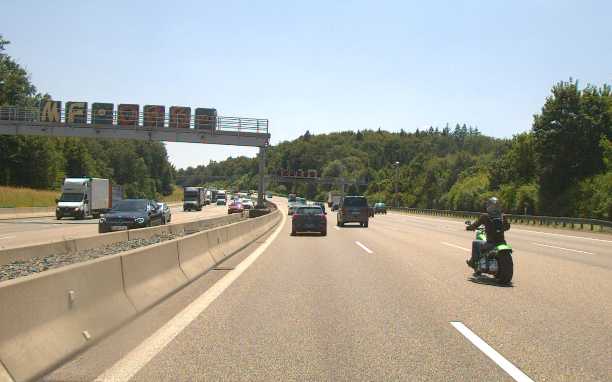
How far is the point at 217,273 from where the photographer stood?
1406 centimetres

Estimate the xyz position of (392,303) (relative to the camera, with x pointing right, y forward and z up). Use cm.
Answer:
(134, 988, -167)

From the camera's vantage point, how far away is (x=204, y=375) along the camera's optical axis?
584 cm

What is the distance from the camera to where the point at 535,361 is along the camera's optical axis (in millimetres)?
6290

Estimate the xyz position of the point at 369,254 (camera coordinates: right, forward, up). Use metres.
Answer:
(1.92, 19.11, -1.83)

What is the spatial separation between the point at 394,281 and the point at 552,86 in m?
52.9

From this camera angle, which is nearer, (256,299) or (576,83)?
(256,299)

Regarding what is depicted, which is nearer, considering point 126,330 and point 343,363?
point 343,363

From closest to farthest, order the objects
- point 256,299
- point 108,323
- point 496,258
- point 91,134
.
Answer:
point 108,323, point 256,299, point 496,258, point 91,134

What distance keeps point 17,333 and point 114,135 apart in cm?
4394

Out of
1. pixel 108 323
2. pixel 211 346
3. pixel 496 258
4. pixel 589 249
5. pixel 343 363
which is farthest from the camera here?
pixel 589 249

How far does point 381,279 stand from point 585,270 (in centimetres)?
530

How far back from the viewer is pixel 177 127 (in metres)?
48.3

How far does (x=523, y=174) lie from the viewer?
74.8m

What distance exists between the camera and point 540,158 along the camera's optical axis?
61133 mm

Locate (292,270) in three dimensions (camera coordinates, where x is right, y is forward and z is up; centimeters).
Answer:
(-32, 1480, -175)

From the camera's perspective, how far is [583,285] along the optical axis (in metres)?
12.1

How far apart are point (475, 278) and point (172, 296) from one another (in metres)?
6.33

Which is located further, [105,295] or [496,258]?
[496,258]

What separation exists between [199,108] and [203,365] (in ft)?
144

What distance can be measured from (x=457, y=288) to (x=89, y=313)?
22.8 ft

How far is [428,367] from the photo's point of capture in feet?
20.0

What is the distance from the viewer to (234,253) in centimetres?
1879
